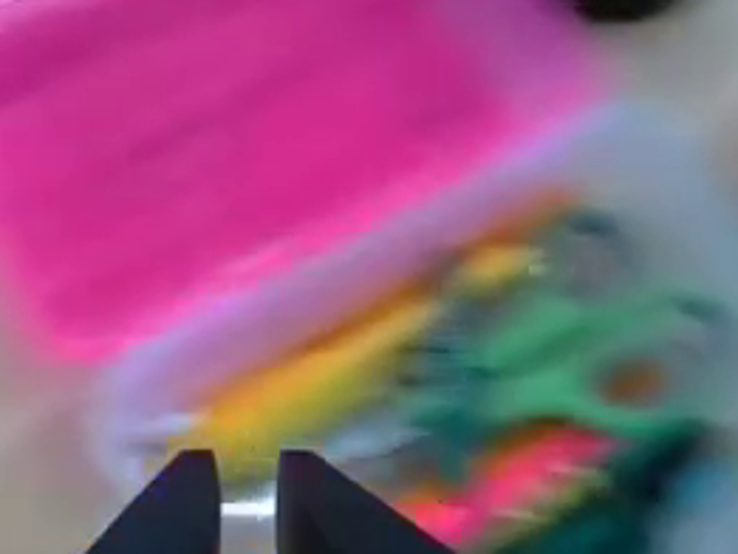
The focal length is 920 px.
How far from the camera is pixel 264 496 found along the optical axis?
25.5 centimetres

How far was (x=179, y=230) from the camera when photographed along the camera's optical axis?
278 mm

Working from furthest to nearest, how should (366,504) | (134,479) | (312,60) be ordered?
(312,60) > (134,479) > (366,504)

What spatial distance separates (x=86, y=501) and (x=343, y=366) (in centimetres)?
8.5

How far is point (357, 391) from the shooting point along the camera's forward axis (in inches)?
10.80

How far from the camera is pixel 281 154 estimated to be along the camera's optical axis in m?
0.305

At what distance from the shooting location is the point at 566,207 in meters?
0.339

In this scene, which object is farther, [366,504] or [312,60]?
[312,60]

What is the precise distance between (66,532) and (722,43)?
1.100ft

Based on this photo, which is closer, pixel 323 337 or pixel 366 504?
pixel 366 504

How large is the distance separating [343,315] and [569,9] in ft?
0.569

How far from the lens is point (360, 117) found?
0.325 metres

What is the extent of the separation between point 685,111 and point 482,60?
0.092 meters

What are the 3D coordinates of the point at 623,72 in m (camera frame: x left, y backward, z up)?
(-0.095, -0.391, 0.079)

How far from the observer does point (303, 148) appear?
310 mm

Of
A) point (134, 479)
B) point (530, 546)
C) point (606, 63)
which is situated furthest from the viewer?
point (606, 63)

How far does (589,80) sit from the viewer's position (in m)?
0.381

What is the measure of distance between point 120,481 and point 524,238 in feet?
0.526

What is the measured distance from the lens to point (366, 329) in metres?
0.285

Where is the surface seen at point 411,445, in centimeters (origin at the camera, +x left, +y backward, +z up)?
(-1.1, -27.6, -5.0)

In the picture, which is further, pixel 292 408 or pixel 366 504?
pixel 292 408

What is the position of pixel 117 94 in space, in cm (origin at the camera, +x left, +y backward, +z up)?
(8.0, -28.6, 5.8)

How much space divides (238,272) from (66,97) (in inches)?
3.05
